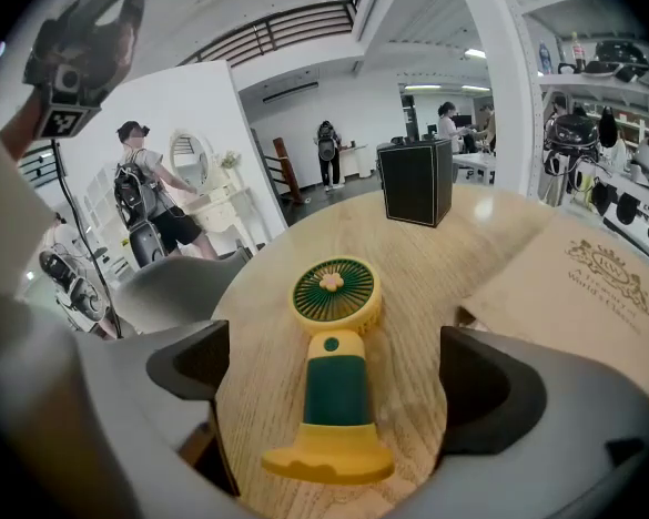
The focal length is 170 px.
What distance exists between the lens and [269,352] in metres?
0.143

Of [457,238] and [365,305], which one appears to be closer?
[365,305]

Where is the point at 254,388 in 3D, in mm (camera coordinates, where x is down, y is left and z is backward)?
(107, 58, -117)

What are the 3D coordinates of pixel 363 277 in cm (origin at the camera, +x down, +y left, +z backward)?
(1.5, -3.2, -13.6)

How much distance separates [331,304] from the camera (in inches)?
4.87

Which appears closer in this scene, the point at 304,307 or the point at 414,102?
the point at 304,307

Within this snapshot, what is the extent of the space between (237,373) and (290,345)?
56 mm

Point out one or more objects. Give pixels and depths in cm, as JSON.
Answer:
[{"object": "fan", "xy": [331, 384], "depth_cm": 8.1}]

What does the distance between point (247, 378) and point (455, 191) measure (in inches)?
18.39

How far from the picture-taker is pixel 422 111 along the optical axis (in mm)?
3513

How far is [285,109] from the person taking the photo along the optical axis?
114.38 inches

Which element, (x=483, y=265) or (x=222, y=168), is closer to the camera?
(x=483, y=265)

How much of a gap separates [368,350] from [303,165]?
4.322 m

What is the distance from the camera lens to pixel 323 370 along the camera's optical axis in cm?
8.8

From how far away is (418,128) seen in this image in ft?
12.580

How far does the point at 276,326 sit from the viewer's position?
0.165m

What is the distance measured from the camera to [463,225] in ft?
0.657

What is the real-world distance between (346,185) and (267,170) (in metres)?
2.267
